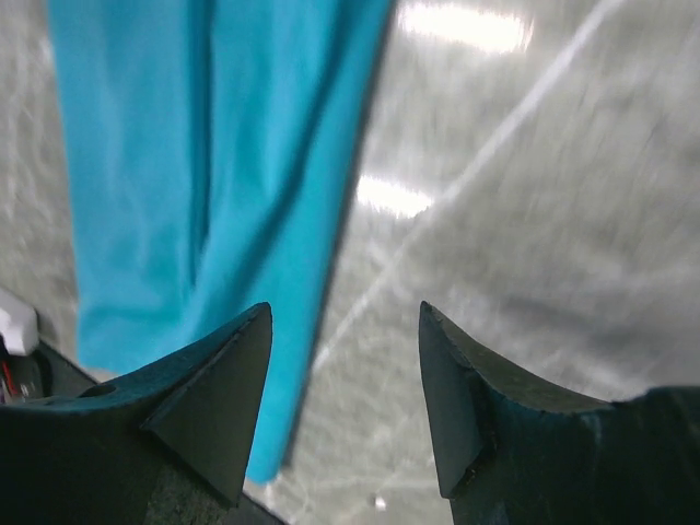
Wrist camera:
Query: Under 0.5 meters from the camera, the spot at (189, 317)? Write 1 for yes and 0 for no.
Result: 1
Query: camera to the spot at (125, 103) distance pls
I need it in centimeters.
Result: 23.8 centimeters
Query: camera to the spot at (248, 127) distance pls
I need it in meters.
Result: 0.197 meters
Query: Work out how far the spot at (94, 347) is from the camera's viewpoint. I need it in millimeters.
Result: 312 millimeters
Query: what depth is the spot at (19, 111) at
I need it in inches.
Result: 12.0 inches
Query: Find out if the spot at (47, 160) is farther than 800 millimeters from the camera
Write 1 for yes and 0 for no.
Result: 0
